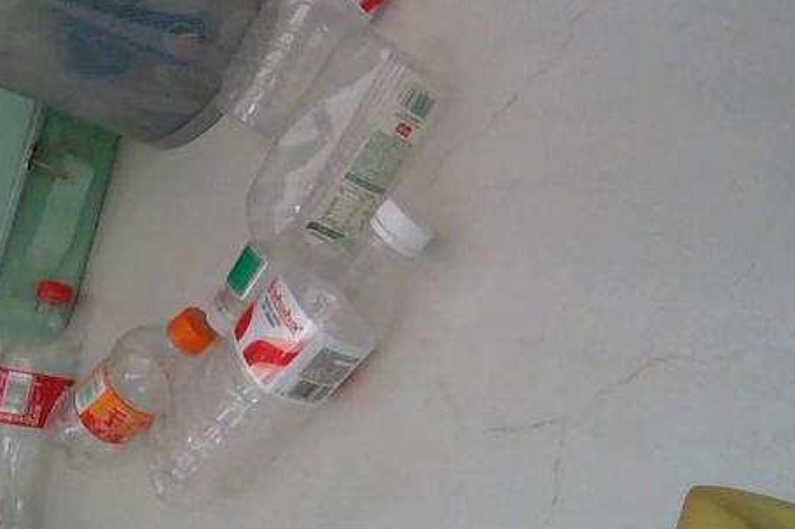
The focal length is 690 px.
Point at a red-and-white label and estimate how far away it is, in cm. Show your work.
Location: (23, 395)
Endpoints: (24, 425), (33, 373)
Apparent size = sqrt((33 - 24)**2 + (425 - 373)**2) = 53 px
Actual size ~ 4.3 cm
Depth = focal length * actual size / apparent size = 690 * 4.3 / 53 = 56.0 cm
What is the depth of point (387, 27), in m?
0.472
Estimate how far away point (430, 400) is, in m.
0.366
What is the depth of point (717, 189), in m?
0.300
